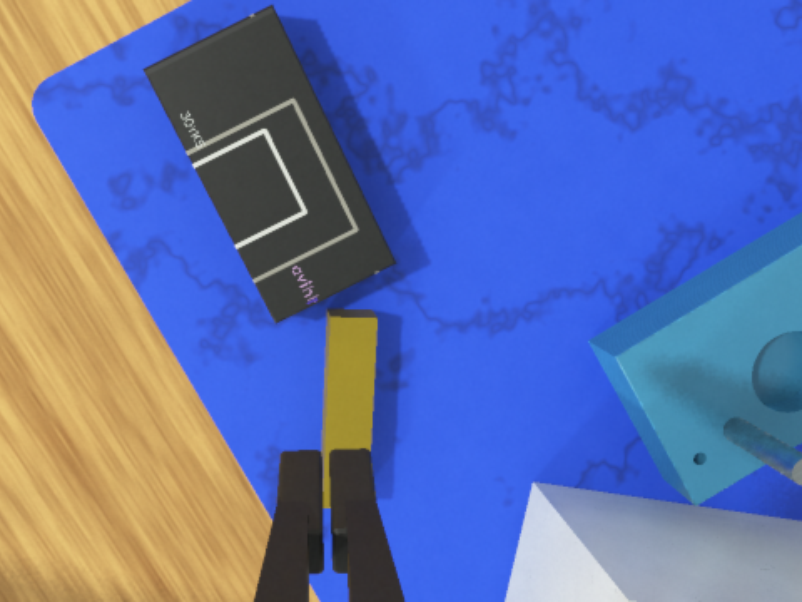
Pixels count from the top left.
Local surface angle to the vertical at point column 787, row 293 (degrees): 90
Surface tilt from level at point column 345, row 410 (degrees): 0
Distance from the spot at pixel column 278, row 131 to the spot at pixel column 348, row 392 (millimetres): 95
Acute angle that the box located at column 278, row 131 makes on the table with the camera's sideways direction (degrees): 65
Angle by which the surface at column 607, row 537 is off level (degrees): 90
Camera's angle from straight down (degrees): 14
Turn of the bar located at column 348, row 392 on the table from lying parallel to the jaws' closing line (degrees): 86
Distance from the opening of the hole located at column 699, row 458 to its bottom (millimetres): 5
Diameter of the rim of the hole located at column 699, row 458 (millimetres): 5
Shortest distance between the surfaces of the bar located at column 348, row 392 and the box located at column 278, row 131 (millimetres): 8
